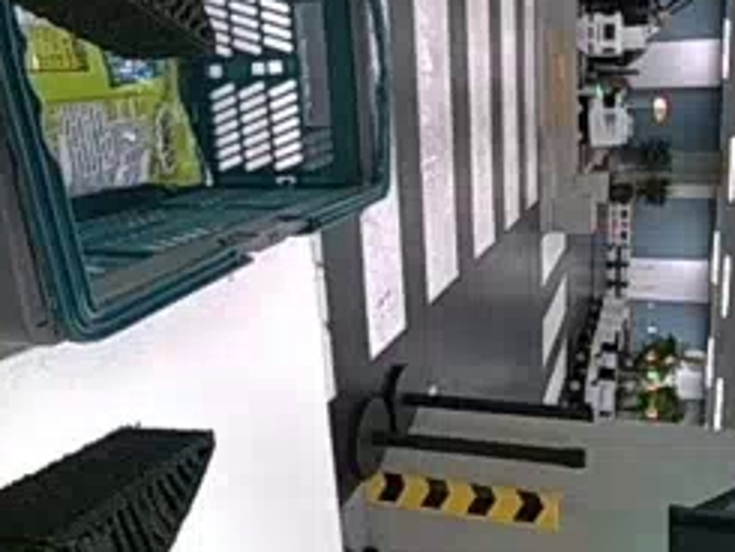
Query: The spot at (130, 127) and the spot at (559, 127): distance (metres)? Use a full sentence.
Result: The Euclidean distance from the spot at (130, 127) to the spot at (559, 127) measures 6.968 m.
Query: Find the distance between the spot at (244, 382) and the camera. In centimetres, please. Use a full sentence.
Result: Seen from the camera, the spot at (244, 382) lies at a depth of 61.7 cm.
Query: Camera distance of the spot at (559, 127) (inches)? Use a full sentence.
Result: The spot at (559, 127) lies at roughly 268.7 in from the camera.
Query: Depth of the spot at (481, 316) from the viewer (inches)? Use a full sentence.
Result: The range from the camera to the spot at (481, 316) is 178.3 in.
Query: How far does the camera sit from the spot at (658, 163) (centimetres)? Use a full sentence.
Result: The z-distance from the camera to the spot at (658, 163) is 1281.5 cm.
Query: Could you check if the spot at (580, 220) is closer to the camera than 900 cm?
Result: Yep
